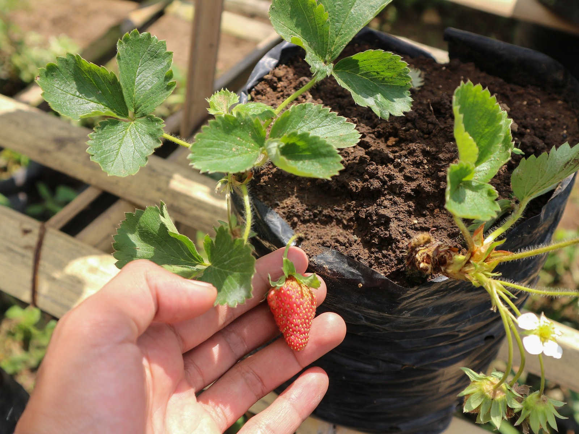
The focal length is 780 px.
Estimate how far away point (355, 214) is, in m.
0.441
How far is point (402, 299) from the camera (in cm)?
41.0
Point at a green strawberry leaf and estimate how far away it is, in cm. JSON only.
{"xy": [481, 131], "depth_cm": 39.0}
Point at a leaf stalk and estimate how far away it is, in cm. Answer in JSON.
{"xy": [247, 212], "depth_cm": 39.7}
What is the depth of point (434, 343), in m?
0.456
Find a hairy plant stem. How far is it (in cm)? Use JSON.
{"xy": [507, 332], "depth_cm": 38.9}
